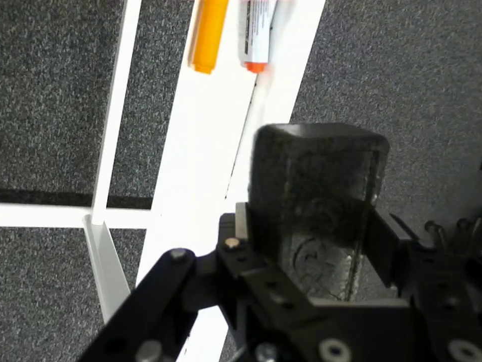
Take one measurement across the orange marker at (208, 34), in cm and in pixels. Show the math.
Actual span ≈ 1.7 cm
Endpoints: (195, 32), (220, 37)
Apparent span = √((220 − 195)² + (37 − 32)²) = 25 px
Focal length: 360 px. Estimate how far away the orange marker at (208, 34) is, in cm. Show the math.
Distance from the camera = focal length × actual span ÷ apparent span = 360 × 1.7 ÷ 25 = 24.5 cm
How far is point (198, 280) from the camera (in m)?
0.112
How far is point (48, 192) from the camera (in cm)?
91.4
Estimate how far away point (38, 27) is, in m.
0.787
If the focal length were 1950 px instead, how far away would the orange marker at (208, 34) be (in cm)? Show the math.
Distance from the camera = focal length × actual span ÷ apparent span = 1950 × 1.7 ÷ 25 = 132.6 cm
